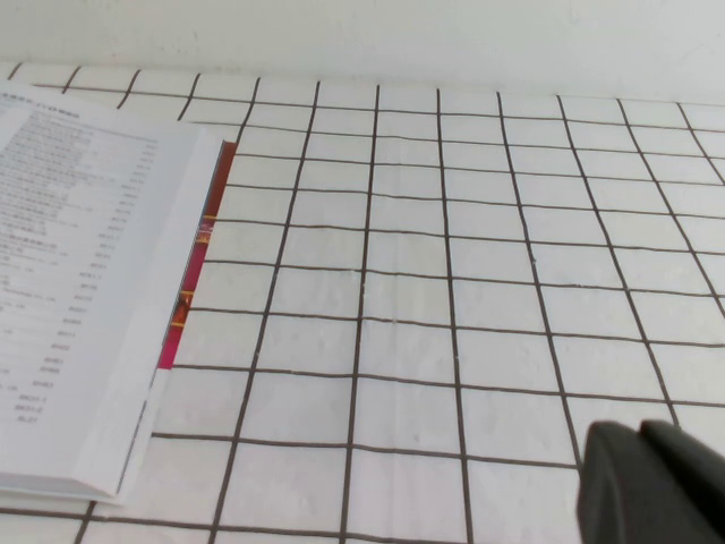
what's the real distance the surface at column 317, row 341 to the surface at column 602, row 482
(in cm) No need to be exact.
24

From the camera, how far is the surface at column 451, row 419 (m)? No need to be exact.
0.31

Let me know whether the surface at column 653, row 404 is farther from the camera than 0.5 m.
no

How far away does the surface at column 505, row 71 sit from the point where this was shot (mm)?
534

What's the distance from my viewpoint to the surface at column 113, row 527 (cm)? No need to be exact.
26

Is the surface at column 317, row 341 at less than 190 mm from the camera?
no

